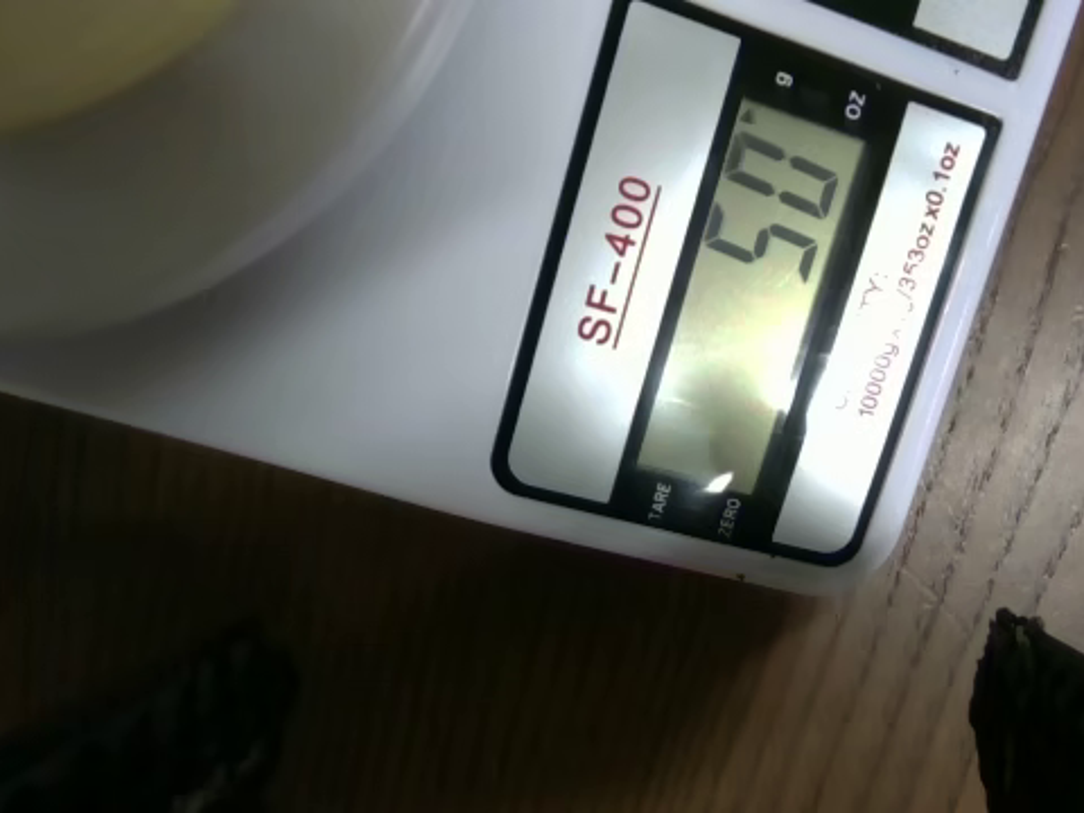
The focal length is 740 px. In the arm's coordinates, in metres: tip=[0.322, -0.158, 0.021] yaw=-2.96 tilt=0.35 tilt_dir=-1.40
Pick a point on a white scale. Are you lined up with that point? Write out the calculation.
White scale: pixel (604, 330)
Going straight down, the gripper lands at: (633, 585)
Error right in the image ≈ -0.004 m
Error up in the image ≈ 0.043 m
Image right, in the arm's axes = (cos(yaw), sin(yaw)) = (cos(-2.96), sin(-2.96)) = (-0.984, -0.181)
Image up, in the arm's axes = (-sin(yaw), cos(yaw)) = (0.181, -0.984)
Move = error right × image right + error up × image up = -0.004 × (-0.984, -0.181) + 0.043 × (0.181, -0.984) = (0.012, -0.042) m
New position = tip + move = (0.322, -0.158) + (0.012, -0.042) = (0.334, -0.200) m
Distance to move = √(0.012² + (-0.042)²) = 0.044 m
Lined up (within 0.02 m)? 0.044 ≥ 0.02, so no
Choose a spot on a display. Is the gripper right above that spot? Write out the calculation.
Display: pixel (789, 165)
Going straight down, the gripper lands at: (633, 585)
Error right in the image ≈ 0.021 m
Error up in the image ≈ 0.065 m
Image right, in the arm's axes = (cos(yaw), sin(yaw)) = (cos(-2.96), sin(-2.96)) = (-0.984, -0.181)
Image up, in the arm's axes = (-sin(yaw), cos(yaw)) = (0.181, -0.984)
Move = error right × image right + error up × image up = 0.021 × (-0.984, -0.181) + 0.065 × (0.181, -0.984) = (-0.009, -0.068) m
New position = tip + move = (0.322, -0.158) + (-0.009, -0.068) = (0.313, -0.226) m
Distance to move = √((-0.009)² + (-0.068)²) = 0.069 m
Lined up (within 0.02 m)? 0.069 ≥ 0.02, so no
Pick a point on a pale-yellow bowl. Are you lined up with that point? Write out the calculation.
Pale-yellow bowl: pixel (21, 59)
Going straight down, the gripper lands at: (633, 585)
Error right in the image ≈ -0.062 m
Error up in the image ≈ 0.070 m
Image right, in the arm's axes = (cos(yaw), sin(yaw)) = (cos(-2.96), sin(-2.96)) = (-0.984, -0.181)
Image up, in the arm's axes = (-sin(yaw), cos(yaw)) = (0.181, -0.984)
Move = error right × image right + error up × image up = -0.062 × (-0.984, -0.181) + 0.070 × (0.181, -0.984) = (0.074, -0.058) m
New position = tip + move = (0.322, -0.158) + (0.074, -0.058) = (0.396, -0.216) m
Distance to move = √(0.074² + (-0.058)²) = 0.094 m
Lined up (within 0.02 m)? 0.094 ≥ 0.02, so no
